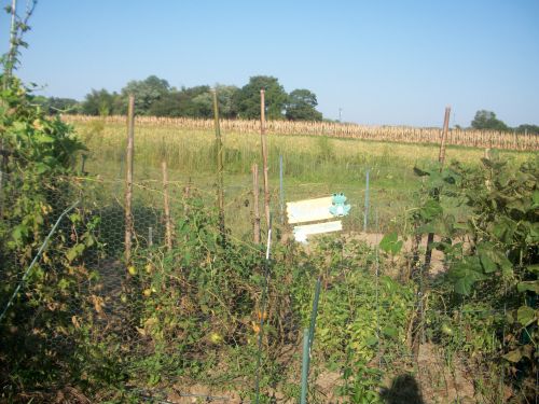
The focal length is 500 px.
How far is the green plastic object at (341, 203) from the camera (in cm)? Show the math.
Edge pixels: (340, 192), (340, 217)
Physical span: about 22.1 cm
Span in the image = 217 - 192 = 25 px
Depth = focal length * physical span / span in the image = 500 * 22.1 / 25 = 442.0 cm
